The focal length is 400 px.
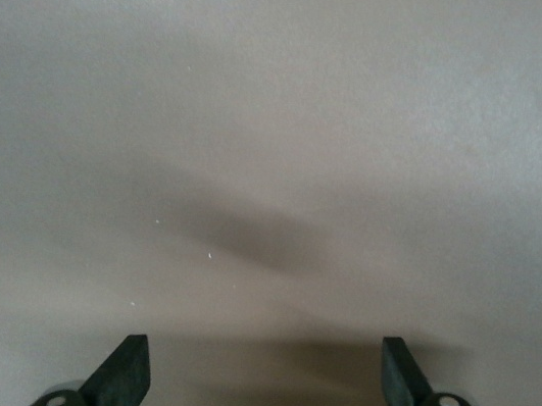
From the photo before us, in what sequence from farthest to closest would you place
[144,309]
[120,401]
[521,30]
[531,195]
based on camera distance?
[144,309] > [531,195] > [521,30] > [120,401]

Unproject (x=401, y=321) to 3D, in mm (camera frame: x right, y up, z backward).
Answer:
(81, -73, -238)

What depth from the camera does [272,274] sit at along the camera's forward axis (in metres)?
0.235

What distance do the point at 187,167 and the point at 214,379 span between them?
0.141 m

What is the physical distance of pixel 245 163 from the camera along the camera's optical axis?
21.7 centimetres

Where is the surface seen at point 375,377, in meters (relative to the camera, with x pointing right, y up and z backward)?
(0.068, -0.114, -0.251)

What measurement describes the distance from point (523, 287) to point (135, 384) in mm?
217

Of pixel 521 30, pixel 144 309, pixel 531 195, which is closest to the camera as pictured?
pixel 521 30

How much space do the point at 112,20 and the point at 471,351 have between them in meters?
0.279

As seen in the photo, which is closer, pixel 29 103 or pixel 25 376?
pixel 29 103

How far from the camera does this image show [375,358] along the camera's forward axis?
0.247m

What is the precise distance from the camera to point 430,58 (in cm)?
19.6

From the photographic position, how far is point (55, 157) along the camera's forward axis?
223 millimetres

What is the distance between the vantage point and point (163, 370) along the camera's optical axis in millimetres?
258

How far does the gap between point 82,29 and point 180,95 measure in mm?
57

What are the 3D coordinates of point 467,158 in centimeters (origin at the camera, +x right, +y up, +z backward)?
(10.6, 2.4, -20.8)

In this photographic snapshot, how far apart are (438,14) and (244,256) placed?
0.535 feet

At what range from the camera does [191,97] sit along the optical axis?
0.688ft

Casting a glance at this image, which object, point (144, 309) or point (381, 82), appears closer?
point (381, 82)

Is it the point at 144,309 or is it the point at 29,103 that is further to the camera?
the point at 144,309

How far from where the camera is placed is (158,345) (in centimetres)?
25.3

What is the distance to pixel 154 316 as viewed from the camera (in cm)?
24.8

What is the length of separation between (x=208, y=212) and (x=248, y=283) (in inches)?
1.93
